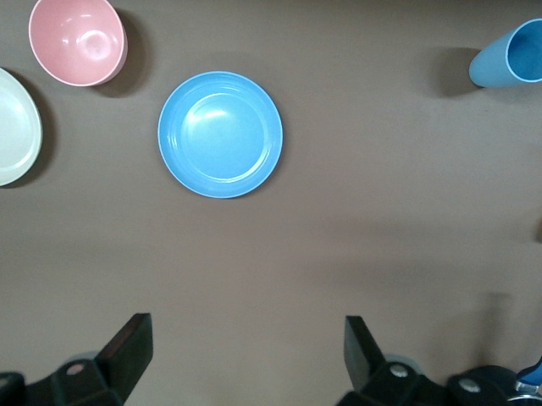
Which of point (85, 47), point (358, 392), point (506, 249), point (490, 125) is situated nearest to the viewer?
point (358, 392)

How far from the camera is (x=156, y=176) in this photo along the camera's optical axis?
0.554m

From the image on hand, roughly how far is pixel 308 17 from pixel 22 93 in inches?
18.34

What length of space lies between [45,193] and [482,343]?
32.78 inches

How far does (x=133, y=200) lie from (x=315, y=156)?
0.319 metres

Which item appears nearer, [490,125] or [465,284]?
[490,125]

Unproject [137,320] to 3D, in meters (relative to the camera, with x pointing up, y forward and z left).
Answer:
(-0.050, 0.139, 0.058)

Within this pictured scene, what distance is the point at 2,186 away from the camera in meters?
0.555

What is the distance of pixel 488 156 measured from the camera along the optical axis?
54.8 centimetres

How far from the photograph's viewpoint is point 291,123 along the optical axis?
54.0 cm

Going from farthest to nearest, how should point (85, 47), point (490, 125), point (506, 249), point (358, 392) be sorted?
1. point (506, 249)
2. point (490, 125)
3. point (85, 47)
4. point (358, 392)

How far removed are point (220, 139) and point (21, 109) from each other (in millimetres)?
320

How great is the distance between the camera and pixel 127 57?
0.522 metres

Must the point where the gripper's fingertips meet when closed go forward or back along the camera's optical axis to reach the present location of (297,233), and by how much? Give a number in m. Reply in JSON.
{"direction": "forward", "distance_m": 0.407}

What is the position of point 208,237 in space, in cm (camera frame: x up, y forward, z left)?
(-5.7, 57.2, 11.2)

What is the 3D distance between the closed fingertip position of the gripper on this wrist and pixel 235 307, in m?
0.453

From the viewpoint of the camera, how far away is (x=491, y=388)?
97mm

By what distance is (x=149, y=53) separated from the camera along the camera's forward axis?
0.521 meters

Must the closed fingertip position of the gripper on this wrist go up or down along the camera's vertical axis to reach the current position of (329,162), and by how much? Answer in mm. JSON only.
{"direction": "up", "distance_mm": 129}

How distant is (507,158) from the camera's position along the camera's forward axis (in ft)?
1.798

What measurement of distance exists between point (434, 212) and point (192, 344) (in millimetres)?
497

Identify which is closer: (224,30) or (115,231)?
(224,30)

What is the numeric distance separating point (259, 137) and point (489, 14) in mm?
410

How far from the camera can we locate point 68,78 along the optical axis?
1.603ft

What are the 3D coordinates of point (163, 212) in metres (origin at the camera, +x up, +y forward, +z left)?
(-0.015, 0.564, 0.190)

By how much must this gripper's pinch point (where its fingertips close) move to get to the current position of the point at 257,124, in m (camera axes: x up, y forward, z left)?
(0.189, 0.369, 0.015)

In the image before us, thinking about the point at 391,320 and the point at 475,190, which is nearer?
the point at 475,190
